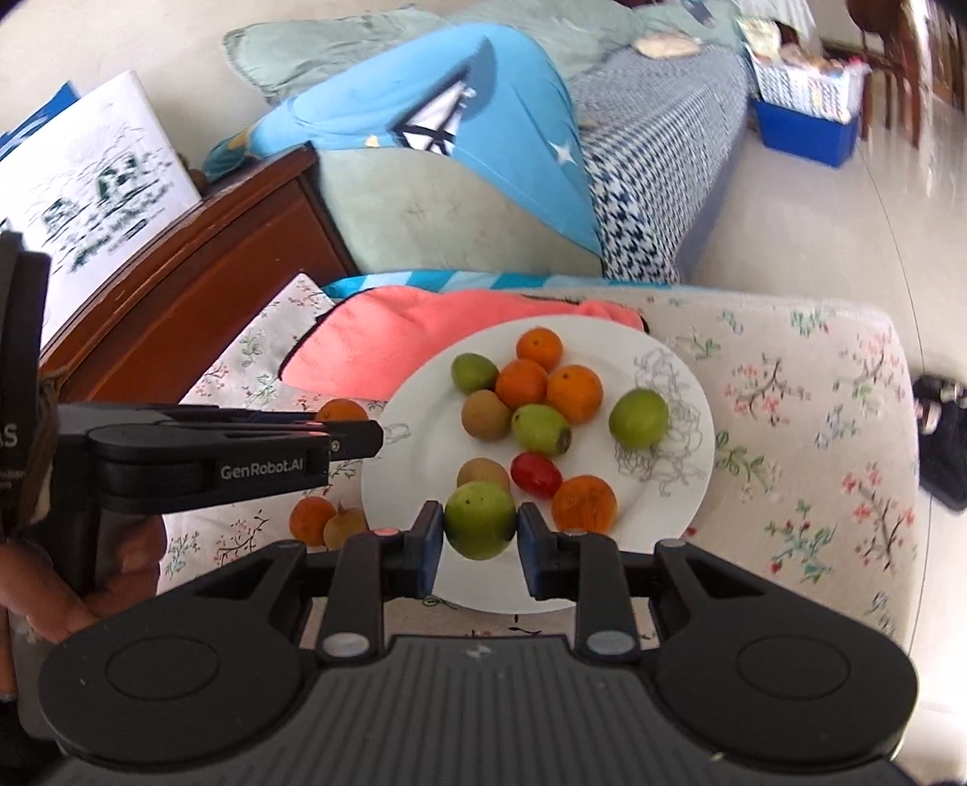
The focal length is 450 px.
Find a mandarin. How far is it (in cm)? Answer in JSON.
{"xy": [312, 520], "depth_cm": 24.9}
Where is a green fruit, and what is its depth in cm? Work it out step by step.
Location: (479, 520)
Endpoints: (478, 560), (480, 481)
Apparent size = √((480 − 478)² + (560 − 481)²) = 79 px
Actual size ≈ 2.5 cm
Depth = focal length × actual size ÷ apparent size = 450 × 2.5 ÷ 79 = 14.2 cm
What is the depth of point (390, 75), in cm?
31.7
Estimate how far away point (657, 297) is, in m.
0.323
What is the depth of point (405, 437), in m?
0.284
